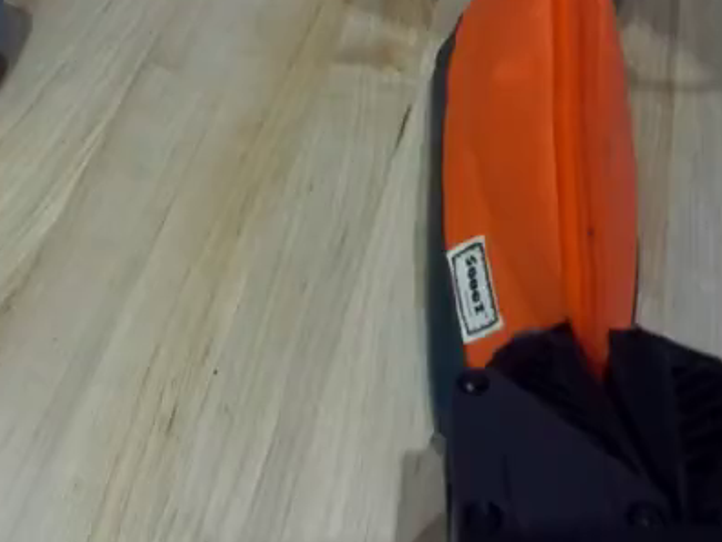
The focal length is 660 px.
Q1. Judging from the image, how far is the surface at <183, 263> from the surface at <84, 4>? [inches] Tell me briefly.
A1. Measured point to point, the surface at <183, 263> and the surface at <84, 4> are 6.7 inches apart.

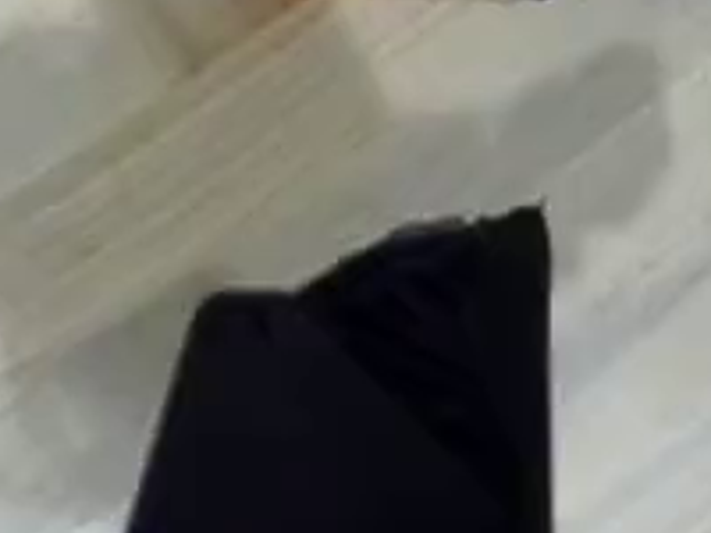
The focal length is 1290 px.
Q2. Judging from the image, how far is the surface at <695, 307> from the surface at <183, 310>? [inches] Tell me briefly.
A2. Measured point to point, the surface at <695, 307> and the surface at <183, 310> are 6.8 inches apart.

